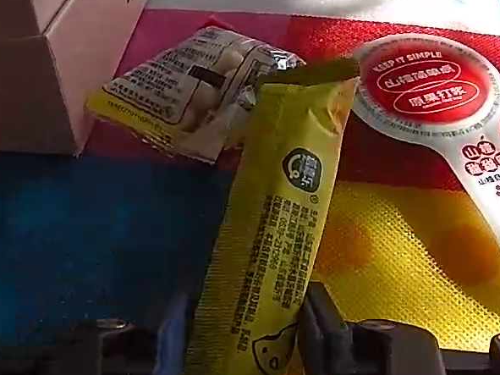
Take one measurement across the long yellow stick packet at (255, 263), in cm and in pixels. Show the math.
Actual span ≈ 2.1 cm
Opposite edges: (213, 253), (310, 277)
Apparent span = √((310 - 213)² + (277 - 253)²) = 100 px
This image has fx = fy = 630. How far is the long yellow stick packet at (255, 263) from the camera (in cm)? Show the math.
Depth = focal length × actual span / apparent span = 630 × 2.1 / 100 = 13.2 cm
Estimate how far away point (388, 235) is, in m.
0.19
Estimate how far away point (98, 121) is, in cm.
23.6
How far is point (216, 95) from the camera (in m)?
0.21
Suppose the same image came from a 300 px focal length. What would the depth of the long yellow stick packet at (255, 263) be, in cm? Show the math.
Depth = focal length × actual span / apparent span = 300 × 2.1 / 100 = 6.3 cm
